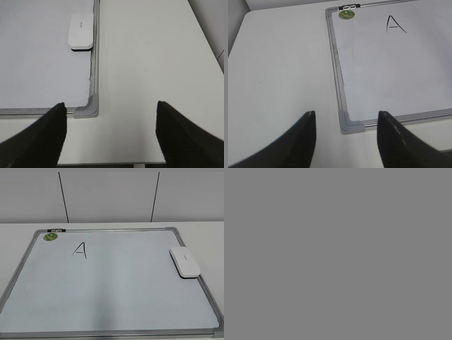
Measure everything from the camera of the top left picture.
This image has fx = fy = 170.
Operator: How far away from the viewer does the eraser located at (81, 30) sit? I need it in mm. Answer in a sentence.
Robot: In camera coordinates, the eraser located at (81, 30) has a depth of 450 mm.
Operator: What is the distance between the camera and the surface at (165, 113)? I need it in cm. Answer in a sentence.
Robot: The surface at (165, 113) lies at roughly 10.3 cm from the camera.
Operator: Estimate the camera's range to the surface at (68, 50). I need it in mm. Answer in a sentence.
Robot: The surface at (68, 50) is at a depth of 430 mm.
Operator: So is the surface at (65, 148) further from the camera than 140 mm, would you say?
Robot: Yep
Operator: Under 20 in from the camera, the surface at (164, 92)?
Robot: Yep
